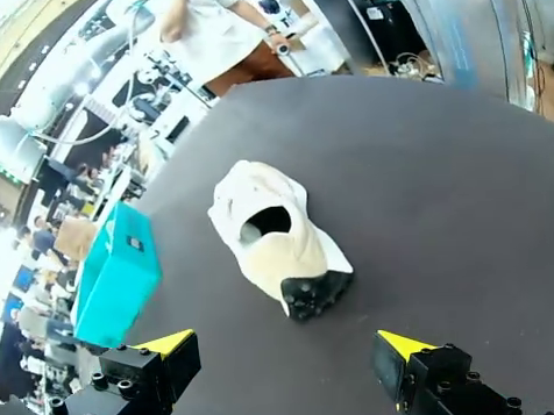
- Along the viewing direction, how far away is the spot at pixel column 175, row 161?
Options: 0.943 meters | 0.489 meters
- 0.943 meters
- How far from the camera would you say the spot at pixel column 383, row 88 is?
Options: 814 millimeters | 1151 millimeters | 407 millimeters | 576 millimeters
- 407 millimeters
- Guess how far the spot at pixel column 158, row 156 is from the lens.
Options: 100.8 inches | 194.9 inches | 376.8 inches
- 100.8 inches
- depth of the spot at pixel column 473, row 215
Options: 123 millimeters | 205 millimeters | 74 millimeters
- 205 millimeters
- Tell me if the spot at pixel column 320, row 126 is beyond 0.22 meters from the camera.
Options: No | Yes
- Yes
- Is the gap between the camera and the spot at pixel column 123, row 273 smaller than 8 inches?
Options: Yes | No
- No
